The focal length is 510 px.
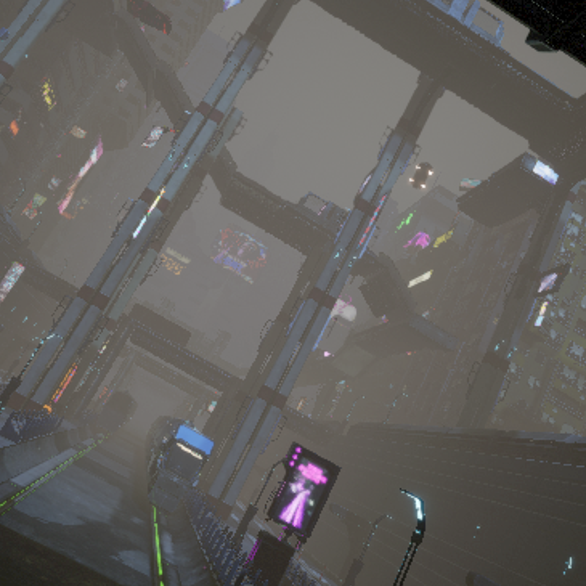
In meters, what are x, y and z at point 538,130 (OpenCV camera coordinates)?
(21.21, -13.92, 48.30)

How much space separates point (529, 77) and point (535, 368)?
30700mm

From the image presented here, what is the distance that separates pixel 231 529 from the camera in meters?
34.5

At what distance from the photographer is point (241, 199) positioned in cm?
5610

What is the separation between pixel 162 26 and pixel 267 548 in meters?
45.5

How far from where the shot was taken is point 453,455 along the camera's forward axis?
36.1 meters

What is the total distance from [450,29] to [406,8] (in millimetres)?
3870

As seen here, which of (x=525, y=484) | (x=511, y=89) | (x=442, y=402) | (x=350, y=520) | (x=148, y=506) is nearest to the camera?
(x=525, y=484)

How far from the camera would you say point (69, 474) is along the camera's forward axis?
2891 cm

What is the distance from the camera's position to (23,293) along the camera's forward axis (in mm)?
57882

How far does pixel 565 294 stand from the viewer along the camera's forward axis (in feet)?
206

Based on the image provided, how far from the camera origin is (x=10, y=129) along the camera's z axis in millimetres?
56672

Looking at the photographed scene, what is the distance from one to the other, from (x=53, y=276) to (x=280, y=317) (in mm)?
25328

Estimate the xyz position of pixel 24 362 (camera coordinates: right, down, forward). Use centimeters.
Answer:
(-4022, 1051, 7285)

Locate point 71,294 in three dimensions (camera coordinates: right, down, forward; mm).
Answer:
(-24170, 344, 53808)

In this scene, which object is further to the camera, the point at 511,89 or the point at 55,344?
the point at 511,89

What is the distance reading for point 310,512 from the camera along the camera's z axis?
69.4 feet

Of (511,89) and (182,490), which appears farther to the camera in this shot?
(511,89)

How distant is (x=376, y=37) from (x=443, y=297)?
4156cm

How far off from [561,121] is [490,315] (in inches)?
939

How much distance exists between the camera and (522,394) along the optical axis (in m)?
58.3

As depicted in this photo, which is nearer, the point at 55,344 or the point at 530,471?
the point at 530,471

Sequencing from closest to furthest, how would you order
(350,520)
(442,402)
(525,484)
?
(525,484), (350,520), (442,402)
